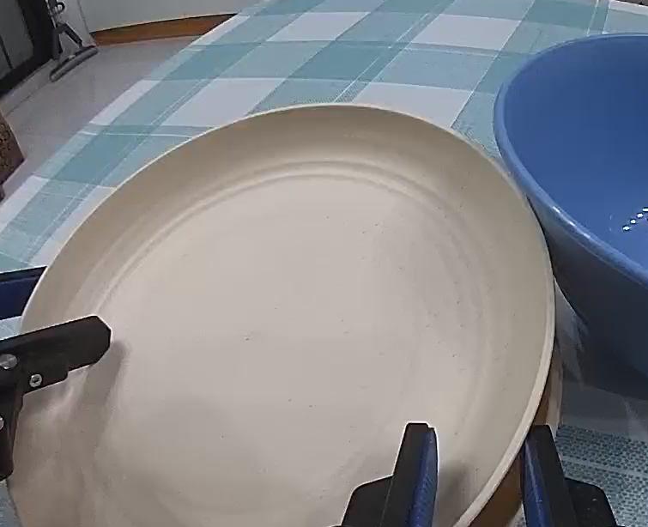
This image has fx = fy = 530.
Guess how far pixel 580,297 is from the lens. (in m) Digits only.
0.133
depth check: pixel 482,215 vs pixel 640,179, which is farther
pixel 640,179
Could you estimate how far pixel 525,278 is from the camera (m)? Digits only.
0.139
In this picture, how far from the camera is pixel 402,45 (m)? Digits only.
0.410
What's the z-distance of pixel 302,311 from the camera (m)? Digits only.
0.185
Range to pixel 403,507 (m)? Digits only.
0.083
